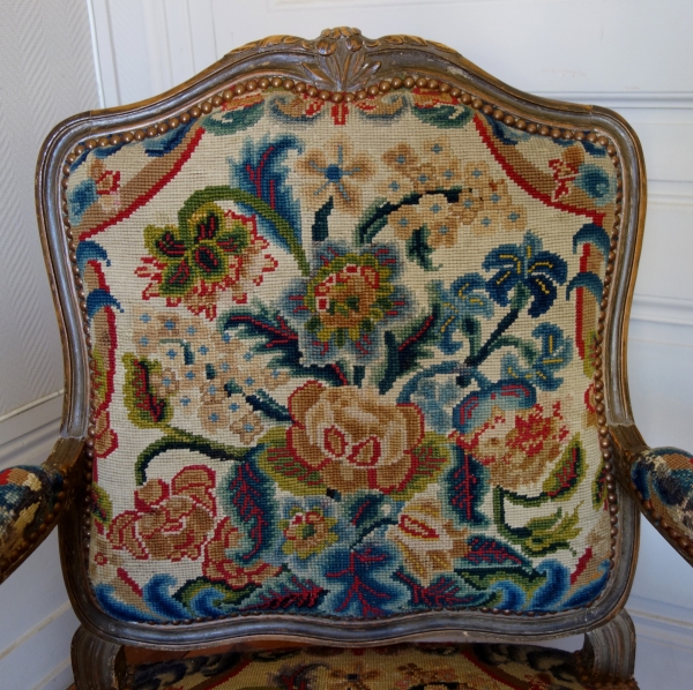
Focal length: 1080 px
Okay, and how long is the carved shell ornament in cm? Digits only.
21.0

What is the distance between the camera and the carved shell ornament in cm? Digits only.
102.1

